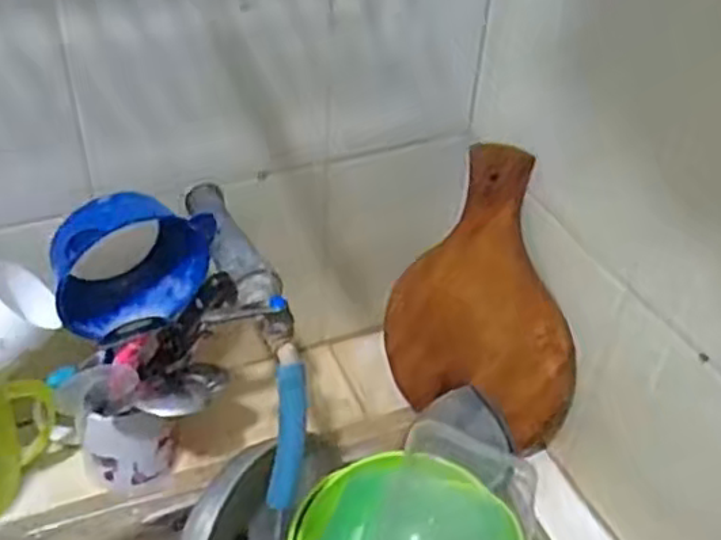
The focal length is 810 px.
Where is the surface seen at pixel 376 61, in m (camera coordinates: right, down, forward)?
(0.013, -0.171, 0.663)

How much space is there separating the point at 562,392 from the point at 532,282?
0.315ft

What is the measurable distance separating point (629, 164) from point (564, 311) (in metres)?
0.155

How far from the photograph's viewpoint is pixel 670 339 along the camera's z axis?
561mm

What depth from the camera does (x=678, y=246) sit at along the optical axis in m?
0.534

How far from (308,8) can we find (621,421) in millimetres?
401

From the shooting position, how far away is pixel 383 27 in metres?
0.644

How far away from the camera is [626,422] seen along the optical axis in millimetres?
630

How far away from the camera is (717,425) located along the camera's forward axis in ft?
1.768

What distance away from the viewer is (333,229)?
75.1 centimetres

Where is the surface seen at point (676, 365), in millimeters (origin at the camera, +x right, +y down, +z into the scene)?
(219, 66, 562)

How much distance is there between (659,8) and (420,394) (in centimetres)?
40.4

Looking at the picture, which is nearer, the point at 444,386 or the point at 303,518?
the point at 303,518

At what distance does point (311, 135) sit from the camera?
68.0 cm

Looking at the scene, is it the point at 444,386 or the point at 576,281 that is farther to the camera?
the point at 444,386

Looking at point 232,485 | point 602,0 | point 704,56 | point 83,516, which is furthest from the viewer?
point 83,516

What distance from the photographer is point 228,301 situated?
0.571 m

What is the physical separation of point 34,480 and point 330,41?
447 mm

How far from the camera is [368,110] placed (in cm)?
68.9

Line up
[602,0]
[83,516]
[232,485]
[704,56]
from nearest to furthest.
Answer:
[704,56] → [602,0] → [232,485] → [83,516]

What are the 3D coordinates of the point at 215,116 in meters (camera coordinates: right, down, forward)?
(-0.112, -0.119, 0.622)

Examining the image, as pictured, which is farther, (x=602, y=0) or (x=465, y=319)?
(x=465, y=319)

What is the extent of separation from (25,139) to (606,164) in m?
0.419
